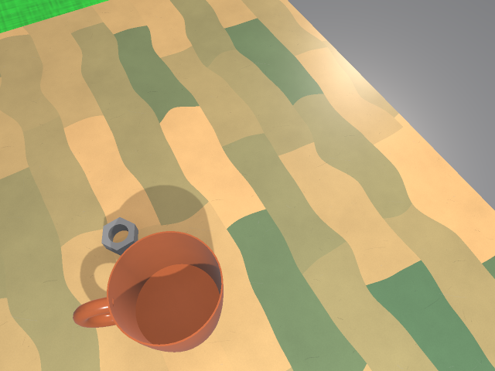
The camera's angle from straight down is 30 deg.
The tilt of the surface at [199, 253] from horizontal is 88 deg.
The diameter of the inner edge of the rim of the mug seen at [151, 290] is 71 millimetres.
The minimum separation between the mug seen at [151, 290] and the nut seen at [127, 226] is 29 millimetres.
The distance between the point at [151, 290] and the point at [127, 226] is 57 millimetres.
